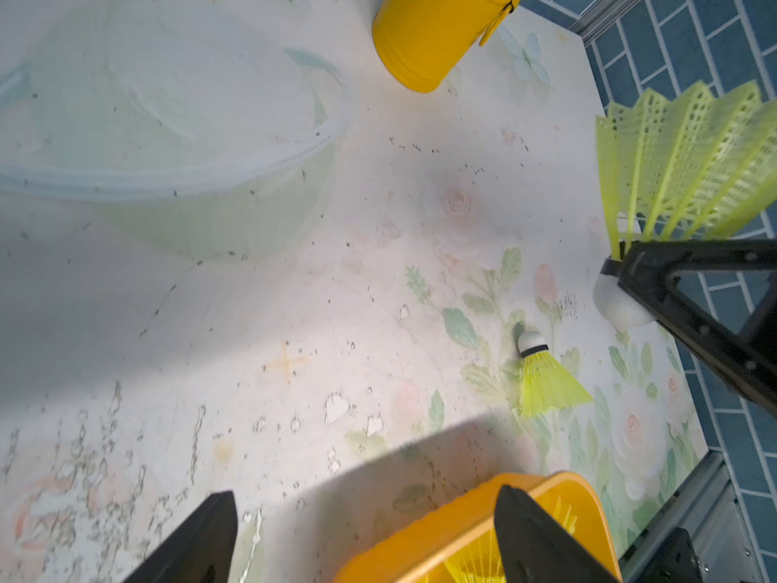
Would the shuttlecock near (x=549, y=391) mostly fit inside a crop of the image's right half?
Yes
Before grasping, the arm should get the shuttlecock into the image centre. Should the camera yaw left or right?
Right
